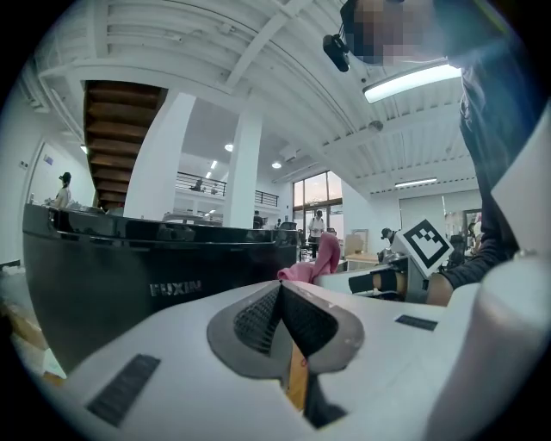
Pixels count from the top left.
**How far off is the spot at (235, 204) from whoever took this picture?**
The camera is 1.06 meters from the spot at (235, 204).

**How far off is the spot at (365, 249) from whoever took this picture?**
The camera is 4.32 meters from the spot at (365, 249).

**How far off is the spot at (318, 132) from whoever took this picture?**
The camera is 1.94 meters from the spot at (318, 132).

